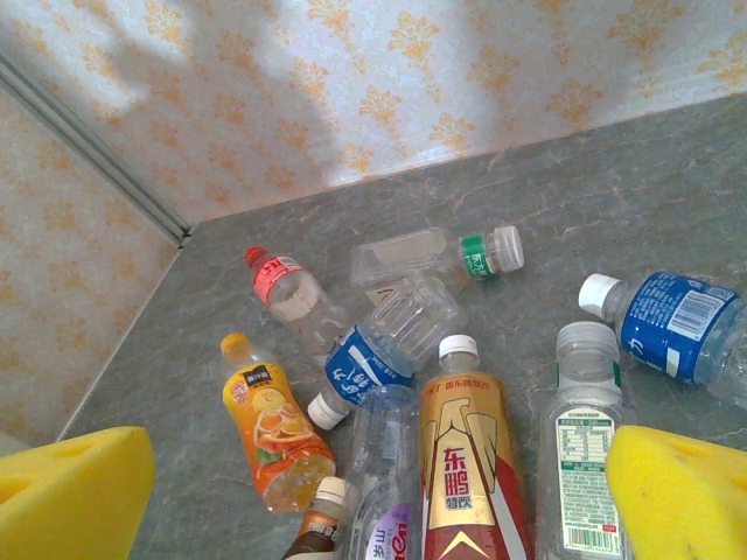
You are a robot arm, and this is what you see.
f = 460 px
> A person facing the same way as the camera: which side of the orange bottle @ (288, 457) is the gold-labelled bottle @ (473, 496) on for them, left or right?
right
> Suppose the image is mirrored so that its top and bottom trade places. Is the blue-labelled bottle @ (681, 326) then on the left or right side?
right
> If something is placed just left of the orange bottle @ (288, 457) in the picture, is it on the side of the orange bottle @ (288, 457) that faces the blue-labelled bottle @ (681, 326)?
no
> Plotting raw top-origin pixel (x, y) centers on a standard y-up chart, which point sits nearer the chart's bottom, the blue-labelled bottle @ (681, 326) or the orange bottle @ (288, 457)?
the blue-labelled bottle
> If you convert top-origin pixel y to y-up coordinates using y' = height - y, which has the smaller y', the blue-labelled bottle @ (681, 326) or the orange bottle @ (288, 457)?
the orange bottle
